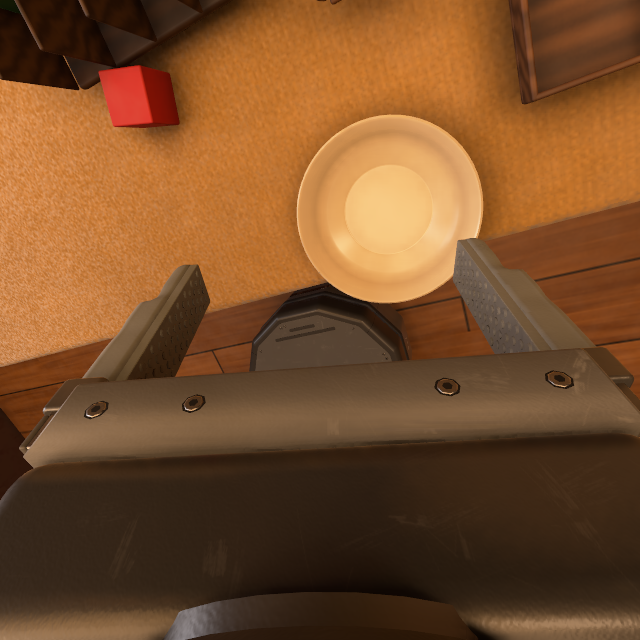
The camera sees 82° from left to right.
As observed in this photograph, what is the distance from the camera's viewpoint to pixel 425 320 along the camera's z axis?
124.8cm

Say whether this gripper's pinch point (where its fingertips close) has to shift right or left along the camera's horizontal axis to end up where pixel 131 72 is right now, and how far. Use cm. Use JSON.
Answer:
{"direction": "left", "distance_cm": 18.7}

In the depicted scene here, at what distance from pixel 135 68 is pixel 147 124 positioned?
4.9cm

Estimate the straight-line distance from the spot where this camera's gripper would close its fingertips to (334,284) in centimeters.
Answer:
24.0

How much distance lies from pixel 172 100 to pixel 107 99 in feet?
0.209

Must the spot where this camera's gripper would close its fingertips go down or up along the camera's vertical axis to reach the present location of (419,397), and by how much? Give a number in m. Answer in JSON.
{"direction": "down", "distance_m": 0.036}

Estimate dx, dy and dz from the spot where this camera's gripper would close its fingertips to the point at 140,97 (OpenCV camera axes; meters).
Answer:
(-0.183, -0.201, 0.203)

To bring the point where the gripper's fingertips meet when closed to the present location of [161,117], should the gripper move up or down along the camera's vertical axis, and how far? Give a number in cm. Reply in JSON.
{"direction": "up", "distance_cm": 19.2}

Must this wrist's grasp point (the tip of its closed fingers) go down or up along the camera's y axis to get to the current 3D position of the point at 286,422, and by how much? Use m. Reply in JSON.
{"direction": "down", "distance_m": 0.040}

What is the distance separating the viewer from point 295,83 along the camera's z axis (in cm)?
37.1

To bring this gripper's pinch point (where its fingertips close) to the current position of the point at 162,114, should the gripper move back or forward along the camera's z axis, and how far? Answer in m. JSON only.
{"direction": "forward", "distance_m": 0.224}

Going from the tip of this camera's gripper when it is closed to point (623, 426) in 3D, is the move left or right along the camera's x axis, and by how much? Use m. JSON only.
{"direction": "right", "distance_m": 0.047}

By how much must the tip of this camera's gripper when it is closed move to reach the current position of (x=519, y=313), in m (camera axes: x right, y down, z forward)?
(0.056, 0.019, -0.055)

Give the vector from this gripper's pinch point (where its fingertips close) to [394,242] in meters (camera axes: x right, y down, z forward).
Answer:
(0.081, -0.066, 0.247)

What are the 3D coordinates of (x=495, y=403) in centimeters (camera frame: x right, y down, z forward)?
(3.2, 1.5, 6.6)

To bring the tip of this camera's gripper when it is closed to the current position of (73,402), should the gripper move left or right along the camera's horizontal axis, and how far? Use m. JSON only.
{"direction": "left", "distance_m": 0.056}

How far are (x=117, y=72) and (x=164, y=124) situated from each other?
57 millimetres

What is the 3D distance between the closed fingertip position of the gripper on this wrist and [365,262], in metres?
0.267

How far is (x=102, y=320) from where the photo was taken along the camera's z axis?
580mm

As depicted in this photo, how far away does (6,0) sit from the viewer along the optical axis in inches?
12.47
